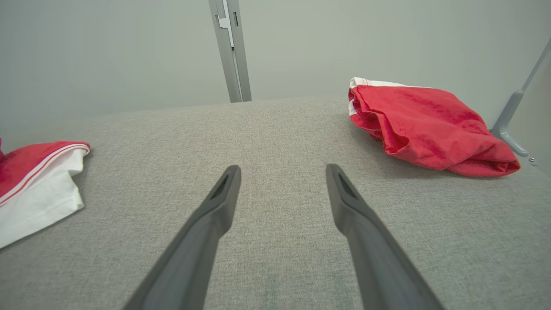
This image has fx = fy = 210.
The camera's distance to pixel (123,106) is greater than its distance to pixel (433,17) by 5 inches.
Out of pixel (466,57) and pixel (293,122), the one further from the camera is pixel (466,57).
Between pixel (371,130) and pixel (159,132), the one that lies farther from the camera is pixel (159,132).
